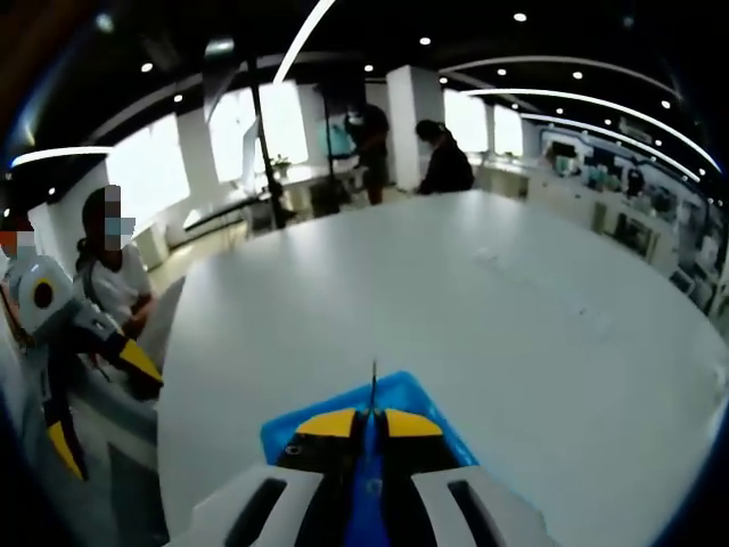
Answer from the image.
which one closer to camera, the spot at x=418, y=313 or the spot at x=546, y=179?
The spot at x=418, y=313 and the spot at x=546, y=179 differ in depth, and the closer of them is the spot at x=418, y=313.
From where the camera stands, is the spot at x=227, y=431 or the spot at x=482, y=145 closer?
Of the two, the spot at x=227, y=431 and the spot at x=482, y=145, the one nearest the camera is the spot at x=227, y=431.
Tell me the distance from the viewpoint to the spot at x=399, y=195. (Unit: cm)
Seen from the camera, the spot at x=399, y=195 lies at a depth of 361 cm.
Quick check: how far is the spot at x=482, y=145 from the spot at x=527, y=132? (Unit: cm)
The segment joining the spot at x=482, y=145 and the spot at x=527, y=132 has a length of 151 cm.
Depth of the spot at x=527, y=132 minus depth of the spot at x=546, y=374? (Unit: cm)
The depth of the spot at x=527, y=132 exceeds that of the spot at x=546, y=374 by 365 cm.
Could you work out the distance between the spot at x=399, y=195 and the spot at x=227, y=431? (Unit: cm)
The spot at x=399, y=195 and the spot at x=227, y=431 sit about 387 cm from each other.
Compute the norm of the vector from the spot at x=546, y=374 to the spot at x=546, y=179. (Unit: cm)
The 3D distance between the spot at x=546, y=374 and the spot at x=546, y=179 comes to 253 cm.
